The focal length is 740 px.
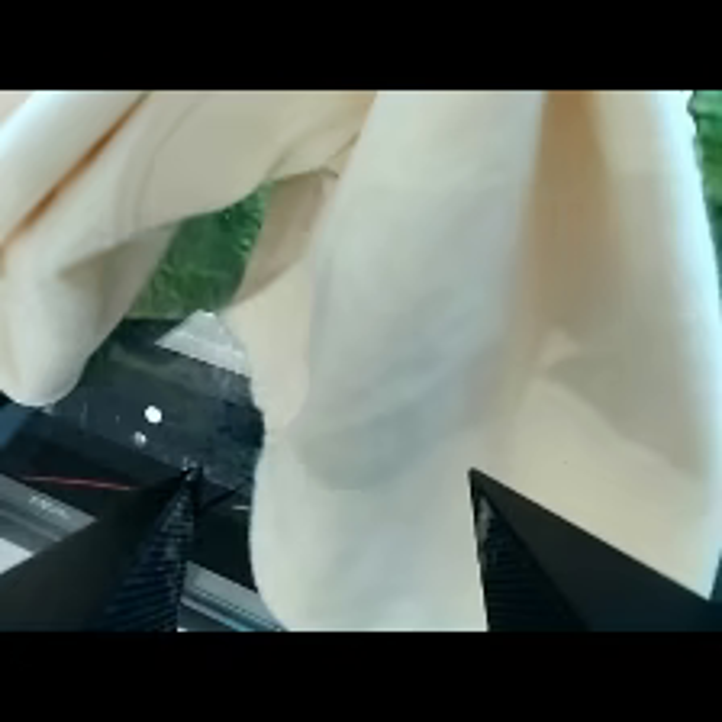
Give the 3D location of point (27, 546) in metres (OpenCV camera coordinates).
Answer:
(-0.133, 0.068, 0.343)

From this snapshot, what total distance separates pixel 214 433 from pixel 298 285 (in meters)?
0.107

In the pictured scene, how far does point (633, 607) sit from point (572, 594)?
11 millimetres

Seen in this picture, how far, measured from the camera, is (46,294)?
0.209 metres

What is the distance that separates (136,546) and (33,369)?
0.135 meters

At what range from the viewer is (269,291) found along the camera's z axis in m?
0.188

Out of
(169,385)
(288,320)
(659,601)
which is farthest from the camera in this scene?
(169,385)

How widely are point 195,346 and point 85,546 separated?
5.95 inches

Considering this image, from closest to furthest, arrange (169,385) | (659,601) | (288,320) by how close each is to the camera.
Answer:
1. (659,601)
2. (288,320)
3. (169,385)

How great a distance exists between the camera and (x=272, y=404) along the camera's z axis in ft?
0.621

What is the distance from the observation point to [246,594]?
0.294 m

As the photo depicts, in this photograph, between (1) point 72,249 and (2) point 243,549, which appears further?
(2) point 243,549

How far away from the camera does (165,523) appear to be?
0.463 feet

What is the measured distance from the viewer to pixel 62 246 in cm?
19.5

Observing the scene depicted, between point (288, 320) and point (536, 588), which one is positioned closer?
point (536, 588)

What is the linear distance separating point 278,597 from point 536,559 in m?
0.087

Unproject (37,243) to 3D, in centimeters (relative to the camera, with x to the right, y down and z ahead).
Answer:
(-7.4, -4.2, 19.8)

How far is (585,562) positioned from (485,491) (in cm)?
3.7

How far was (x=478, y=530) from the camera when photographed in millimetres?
159

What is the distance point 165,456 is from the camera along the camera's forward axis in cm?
29.1

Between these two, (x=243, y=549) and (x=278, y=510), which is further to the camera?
(x=243, y=549)

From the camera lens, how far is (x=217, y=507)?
28.6cm

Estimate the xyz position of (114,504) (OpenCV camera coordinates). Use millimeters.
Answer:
(-84, 44, 312)
